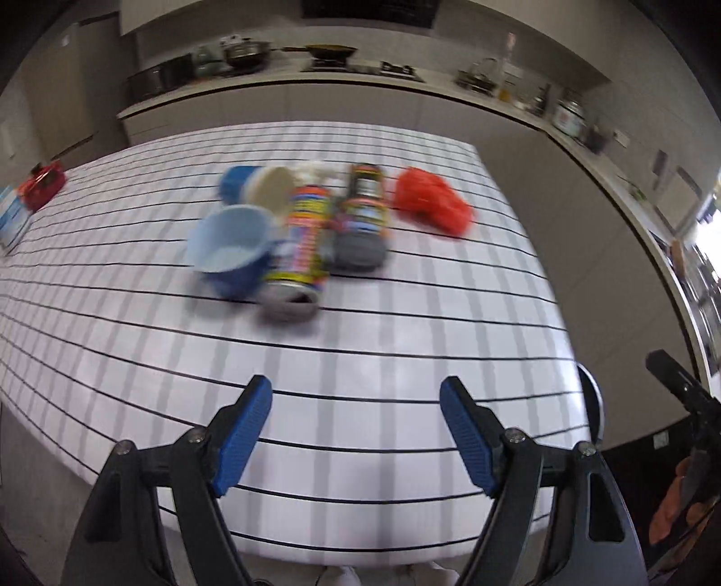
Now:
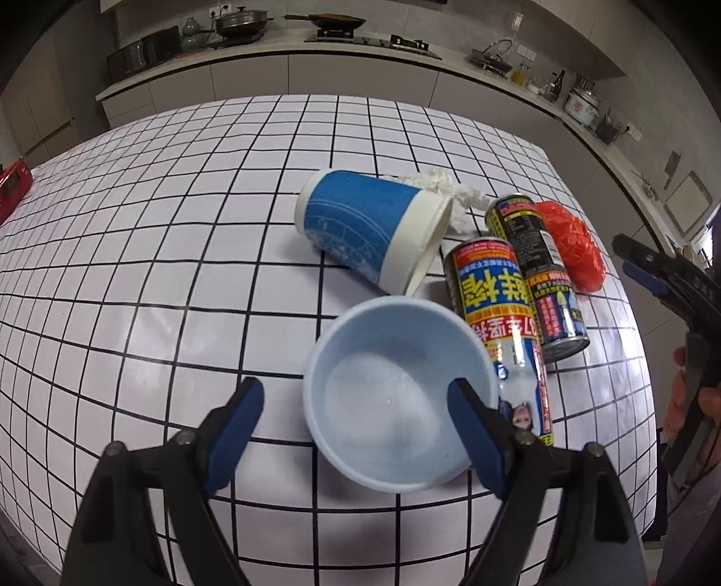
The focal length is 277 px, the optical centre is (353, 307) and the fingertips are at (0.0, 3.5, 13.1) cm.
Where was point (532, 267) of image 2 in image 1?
[349, 198]
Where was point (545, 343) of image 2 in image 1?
[333, 235]
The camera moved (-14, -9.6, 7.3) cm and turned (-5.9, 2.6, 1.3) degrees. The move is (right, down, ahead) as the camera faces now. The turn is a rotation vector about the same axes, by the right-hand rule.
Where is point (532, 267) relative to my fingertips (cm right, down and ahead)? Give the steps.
In image 1: (349, 198)
Lens distortion: too large to triangulate
Depth by eye ≈ 15.7 cm
Right of the camera ≈ 12.1 cm
Down from the camera ≈ -2.7 cm
Offset = (right, down, depth) - fingertips = (12.1, -2.7, 15.7) - (0.0, 3.5, 13.1) = (12.1, -6.2, 2.6) cm
Between the fingers? no
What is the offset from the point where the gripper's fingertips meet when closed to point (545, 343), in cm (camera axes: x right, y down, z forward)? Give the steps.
In image 1: (333, 235)
Lens distortion: too large to triangulate
Depth by eye ≈ 14.0 cm
Right of the camera ≈ 11.9 cm
Down from the camera ≈ 2.2 cm
Offset = (right, down, depth) - fingertips = (11.9, 2.2, 14.0) - (0.0, 3.5, 13.1) = (11.9, -1.3, 0.9) cm
Between the fingers? no
